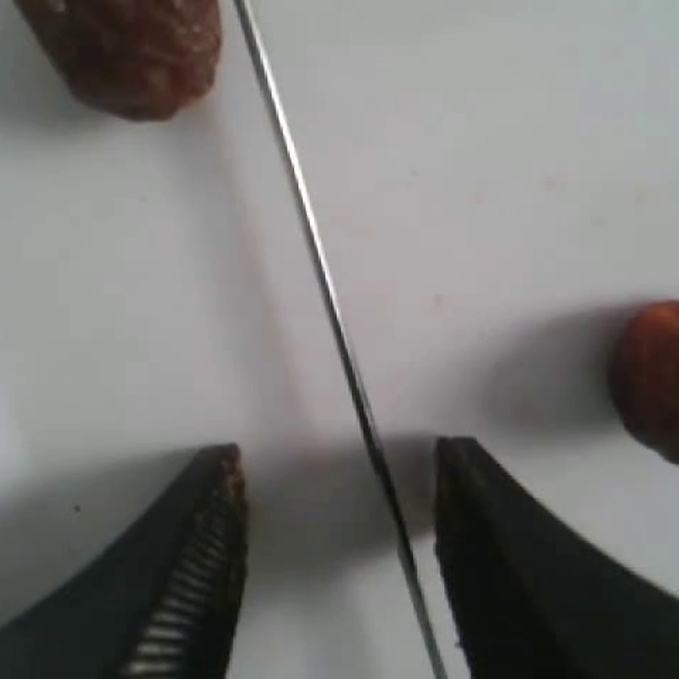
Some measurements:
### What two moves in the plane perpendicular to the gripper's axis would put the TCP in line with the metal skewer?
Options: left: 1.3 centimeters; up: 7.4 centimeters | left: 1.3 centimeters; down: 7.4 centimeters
left: 1.3 centimeters; up: 7.4 centimeters

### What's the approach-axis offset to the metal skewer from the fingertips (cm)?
1.2 centimeters

